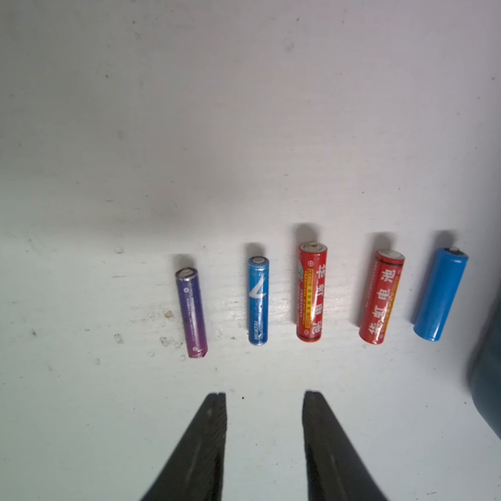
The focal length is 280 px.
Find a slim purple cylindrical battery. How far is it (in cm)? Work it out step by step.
Position in the image: (186, 275)
Opposite edges: (185, 267), (197, 357)
Size in pixels = sqrt((197 - 185)^2 + (357 - 267)^2) = 91 px
True size: about 4.4 cm
Depth = focal length * true size / size in pixels = 280 * 4.4 / 91 = 13.5 cm
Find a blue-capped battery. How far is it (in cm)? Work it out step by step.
Position in the image: (451, 259)
Opposite edges: (423, 338), (455, 247)
Size in pixels = sqrt((455 - 423)^2 + (338 - 247)^2) = 96 px
True size: about 5.0 cm
Depth = focal length * true size / size in pixels = 280 * 5.0 / 96 = 14.6 cm
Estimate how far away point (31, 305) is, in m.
0.13
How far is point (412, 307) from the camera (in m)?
0.16
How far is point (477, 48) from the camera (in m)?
0.12
